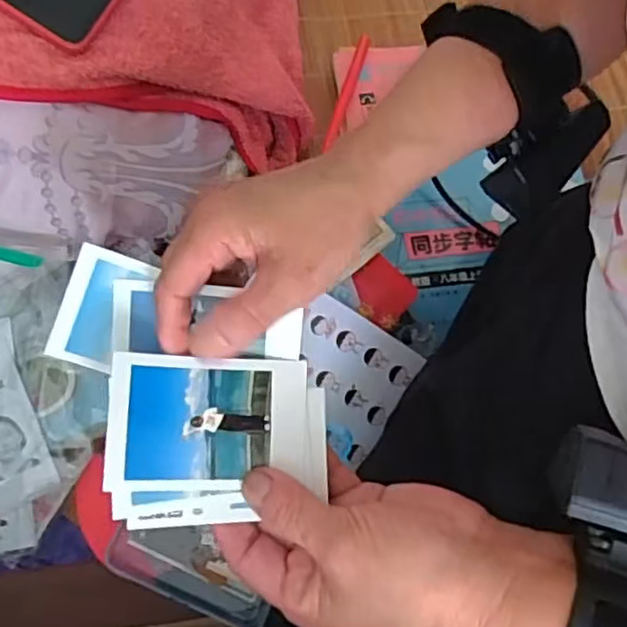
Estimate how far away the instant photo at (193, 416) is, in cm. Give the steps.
Edges: (106, 430), (306, 430)
True size ≈ 8.6 cm
Size in the image = 306 - 106 = 200 px
Focal length ≈ 660 px
Depth = focal length * true size / size in the image = 660 * 8.6 / 200 = 28.4 cm
